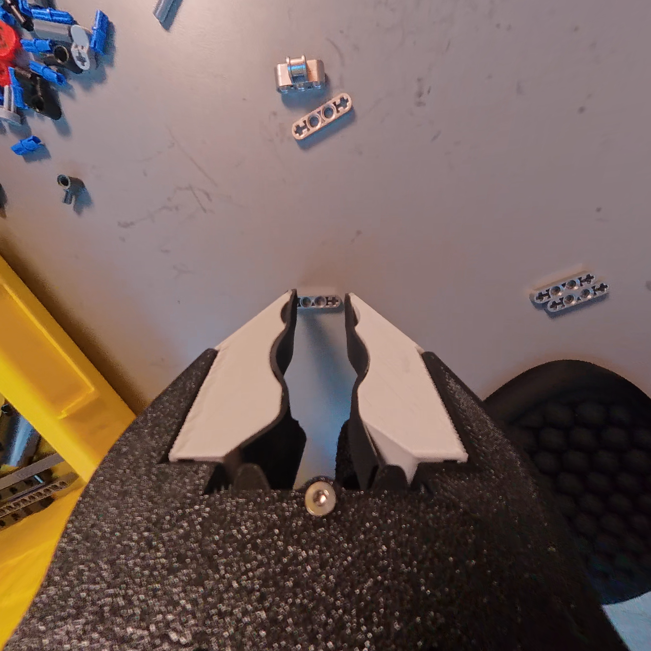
Input: Is the grey table near (458, 176) farther from the camera than pixel (229, 466), or is it the other way around?
A) pixel (229, 466) B) the grey table near (458, 176)
Output: B) the grey table near (458, 176)
Input: Is pixel (257, 635) farther from the camera than pixel (342, 148), or is it the other way around?
A) pixel (257, 635) B) pixel (342, 148)
Output: B) pixel (342, 148)
Input: Is pixel (443, 466) farther from the camera than pixel (234, 354), or is it the other way around?
A) pixel (443, 466) B) pixel (234, 354)
Output: B) pixel (234, 354)
Input: Is pixel (238, 405) farther from the camera than pixel (266, 33), or is it the other way around?
A) pixel (266, 33) B) pixel (238, 405)
Output: A) pixel (266, 33)
